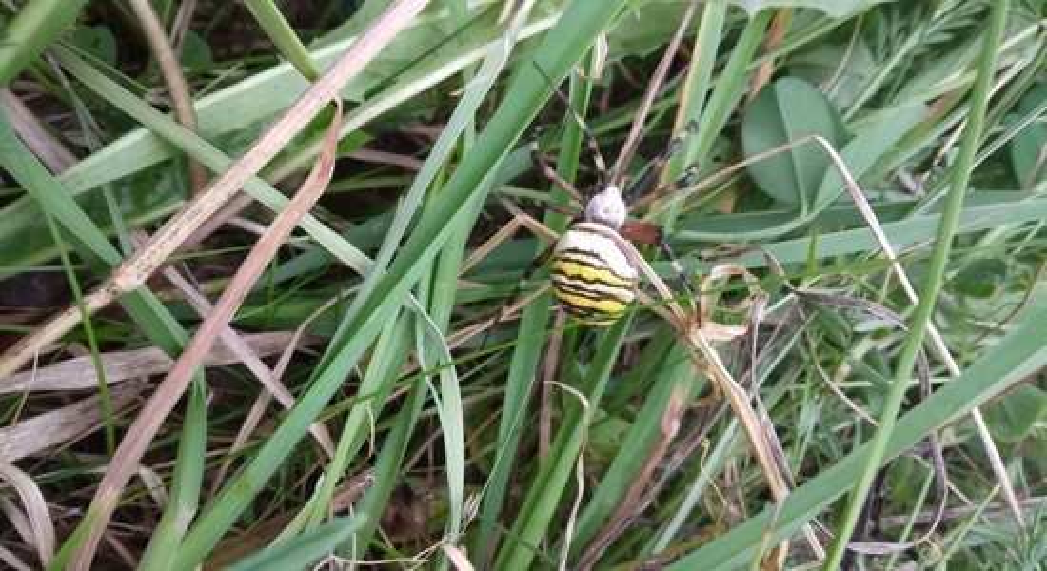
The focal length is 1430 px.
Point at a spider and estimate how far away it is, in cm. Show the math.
Location: (604, 235)
Opposite edges: (575, 318), (691, 120)
Span in pixels = √((691 − 575)² + (318 − 120)²) = 229 px
Actual span ≈ 2.7 cm
Distance from the camera = focal length × actual span / span in pixels = 1430 × 2.7 / 229 = 16.9 cm
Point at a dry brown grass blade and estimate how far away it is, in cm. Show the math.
Location: (931, 324)
Opposite edges: (821, 137), (1023, 526)
Span in pixels = √((1023 − 821)² + (526 − 137)²) = 438 px
Actual span ≈ 5.0 cm
Distance from the camera = focal length × actual span / span in pixels = 1430 × 5.0 / 438 = 16.3 cm
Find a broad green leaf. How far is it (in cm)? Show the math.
Location: (783, 128)
Opposite edges: (787, 78), (794, 206)
Span in pixels = √((794 − 787)² + (206 − 78)²) = 128 px
Actual span ≈ 1.7 cm
Distance from the camera = focal length × actual span / span in pixels = 1430 × 1.7 / 128 = 19.0 cm
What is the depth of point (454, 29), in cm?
16.3
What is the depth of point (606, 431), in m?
0.189
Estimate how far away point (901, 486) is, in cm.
19.6
